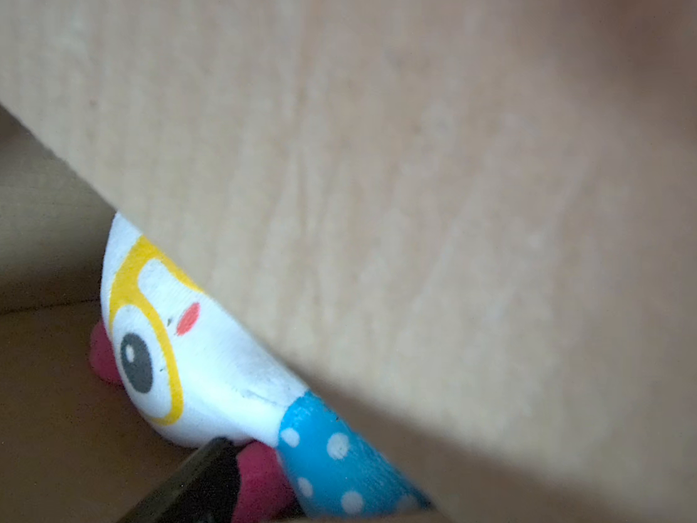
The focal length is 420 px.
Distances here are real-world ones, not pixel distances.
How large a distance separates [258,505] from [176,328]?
0.067 metres

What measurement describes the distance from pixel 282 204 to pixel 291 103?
0.013 metres

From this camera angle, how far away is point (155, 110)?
0.229ft

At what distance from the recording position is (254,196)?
0.210 ft

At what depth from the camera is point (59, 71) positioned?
8.0 cm

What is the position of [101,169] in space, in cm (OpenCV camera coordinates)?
(-4.1, -1.5, 8.1)

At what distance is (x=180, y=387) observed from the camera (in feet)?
0.574

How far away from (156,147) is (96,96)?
1.5 cm

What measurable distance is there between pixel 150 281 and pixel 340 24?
0.489 feet

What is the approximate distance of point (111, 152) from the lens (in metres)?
0.078

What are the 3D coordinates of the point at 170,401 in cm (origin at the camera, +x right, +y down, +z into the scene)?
(-6.3, 4.8, 18.1)

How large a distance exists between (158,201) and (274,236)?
2.3 centimetres

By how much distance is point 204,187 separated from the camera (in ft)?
0.227

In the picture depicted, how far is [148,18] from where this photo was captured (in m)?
0.065

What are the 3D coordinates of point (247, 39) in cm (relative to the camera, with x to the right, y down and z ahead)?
(-1.3, -2.7, 5.6)

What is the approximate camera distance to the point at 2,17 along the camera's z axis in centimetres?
8.5

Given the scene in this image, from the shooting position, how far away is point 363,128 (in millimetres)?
52
